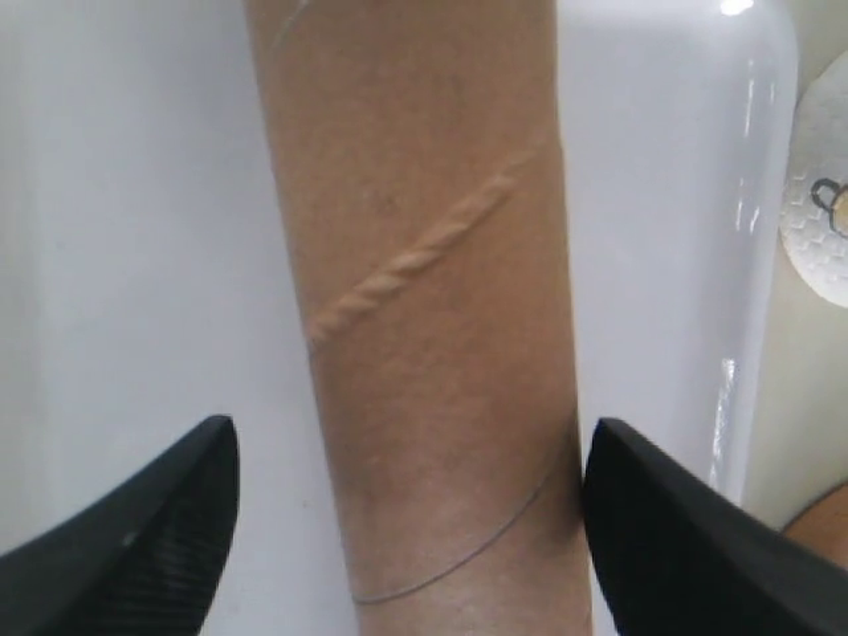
**I'm trying to aim at the cardboard tube @ <411, 109> — tell me the sideways and up/down shift.
a) left by 0.0 in, down by 2.5 in b) left by 0.0 in, up by 2.5 in**
b) left by 0.0 in, up by 2.5 in

